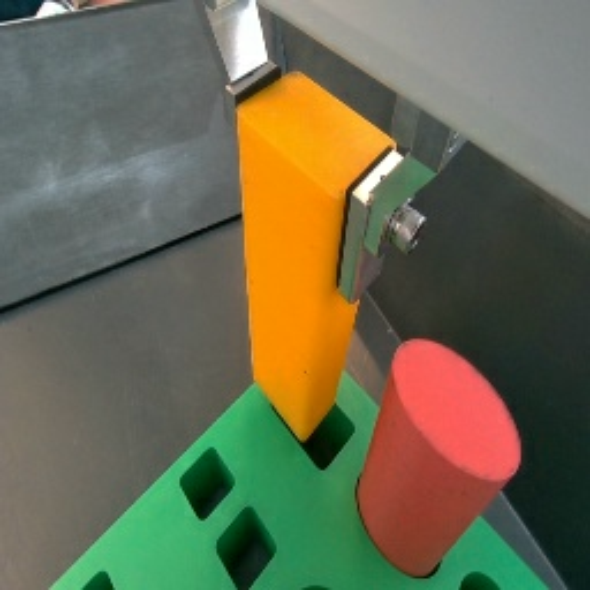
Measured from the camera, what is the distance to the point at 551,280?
231 mm

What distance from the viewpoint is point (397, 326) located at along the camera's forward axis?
34.7cm

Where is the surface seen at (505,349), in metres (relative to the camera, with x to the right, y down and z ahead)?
(0.159, 0.030, 0.260)

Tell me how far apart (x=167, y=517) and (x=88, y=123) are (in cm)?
32.8

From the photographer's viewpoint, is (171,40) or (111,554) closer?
(111,554)

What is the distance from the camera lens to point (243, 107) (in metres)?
0.130

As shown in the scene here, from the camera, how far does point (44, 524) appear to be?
25.9 cm

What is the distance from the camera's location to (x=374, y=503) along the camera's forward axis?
0.189 meters

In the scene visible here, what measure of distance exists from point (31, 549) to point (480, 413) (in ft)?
0.974

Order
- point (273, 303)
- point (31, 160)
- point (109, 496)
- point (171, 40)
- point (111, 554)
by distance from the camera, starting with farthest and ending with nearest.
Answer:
point (171, 40)
point (31, 160)
point (109, 496)
point (111, 554)
point (273, 303)

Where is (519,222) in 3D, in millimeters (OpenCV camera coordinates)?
(158, -37, 244)

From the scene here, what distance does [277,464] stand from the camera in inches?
9.13

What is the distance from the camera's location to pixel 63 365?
0.330 metres

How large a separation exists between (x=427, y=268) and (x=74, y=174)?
1.195ft

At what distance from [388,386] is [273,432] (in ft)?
0.359

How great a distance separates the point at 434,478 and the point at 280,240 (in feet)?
0.302

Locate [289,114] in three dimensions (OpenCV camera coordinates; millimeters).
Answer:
(0, -49, 130)

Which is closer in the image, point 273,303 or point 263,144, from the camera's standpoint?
point 263,144

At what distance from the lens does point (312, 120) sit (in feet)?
0.420

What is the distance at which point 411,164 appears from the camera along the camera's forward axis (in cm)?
10.4

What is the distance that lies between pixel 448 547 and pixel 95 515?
23.9cm

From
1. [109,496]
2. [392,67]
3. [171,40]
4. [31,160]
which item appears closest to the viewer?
[392,67]

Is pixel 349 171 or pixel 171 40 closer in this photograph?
pixel 349 171
